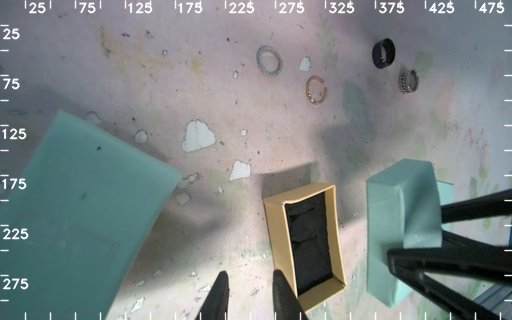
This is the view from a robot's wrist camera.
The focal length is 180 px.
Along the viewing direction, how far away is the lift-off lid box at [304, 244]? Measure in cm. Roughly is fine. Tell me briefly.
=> Depth: 14 cm.
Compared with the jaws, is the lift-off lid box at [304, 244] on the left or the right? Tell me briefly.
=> The lift-off lid box at [304, 244]? right.
